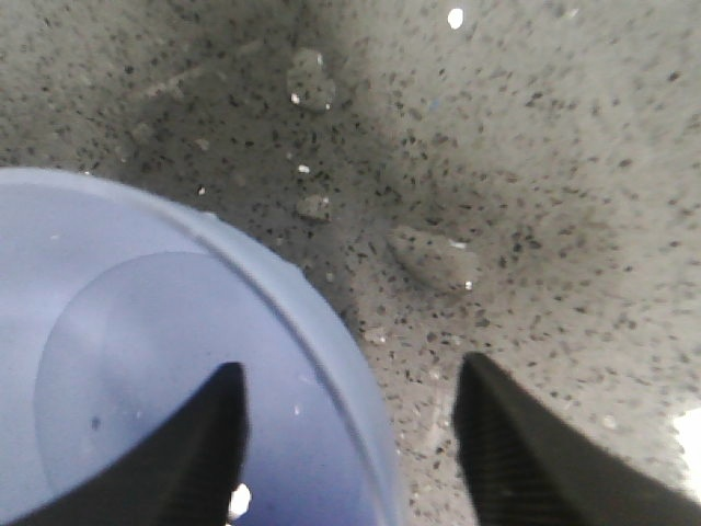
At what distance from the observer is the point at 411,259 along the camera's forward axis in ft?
0.526

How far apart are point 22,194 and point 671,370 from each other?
17.1 cm

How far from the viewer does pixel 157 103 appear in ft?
0.588

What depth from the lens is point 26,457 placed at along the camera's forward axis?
0.537 ft

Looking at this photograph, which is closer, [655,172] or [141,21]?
[655,172]

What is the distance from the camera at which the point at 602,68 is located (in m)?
0.145

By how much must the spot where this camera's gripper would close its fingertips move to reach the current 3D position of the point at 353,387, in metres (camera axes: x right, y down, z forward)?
(-0.001, -0.001, 0.003)

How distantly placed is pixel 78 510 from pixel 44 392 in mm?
124

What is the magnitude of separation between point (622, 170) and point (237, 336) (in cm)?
12.0

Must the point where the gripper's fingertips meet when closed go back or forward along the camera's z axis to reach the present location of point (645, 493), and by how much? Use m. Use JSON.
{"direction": "back", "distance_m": 0.052}

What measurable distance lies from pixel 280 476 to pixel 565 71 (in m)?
0.145

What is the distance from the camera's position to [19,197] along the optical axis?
0.130 meters

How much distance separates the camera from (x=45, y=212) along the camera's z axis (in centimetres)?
13.9

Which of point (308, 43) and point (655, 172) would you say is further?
point (308, 43)

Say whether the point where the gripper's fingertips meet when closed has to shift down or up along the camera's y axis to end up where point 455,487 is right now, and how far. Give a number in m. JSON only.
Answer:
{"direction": "down", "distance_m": 0.038}

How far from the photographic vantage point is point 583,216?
148 mm

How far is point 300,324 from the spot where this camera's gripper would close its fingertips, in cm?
2.0

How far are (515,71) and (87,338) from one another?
153mm

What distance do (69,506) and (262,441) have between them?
0.106 meters

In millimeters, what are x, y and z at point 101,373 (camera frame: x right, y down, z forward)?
(-81, 39, 173)

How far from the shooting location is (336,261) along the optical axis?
16.6 centimetres

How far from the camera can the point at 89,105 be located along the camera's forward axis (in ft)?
0.609

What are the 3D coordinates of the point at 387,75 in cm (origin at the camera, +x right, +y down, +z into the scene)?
(1.0, -5.2, 16.0)

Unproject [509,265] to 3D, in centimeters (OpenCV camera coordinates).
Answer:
(4.4, 0.4, 15.3)

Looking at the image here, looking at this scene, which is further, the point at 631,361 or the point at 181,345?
the point at 181,345
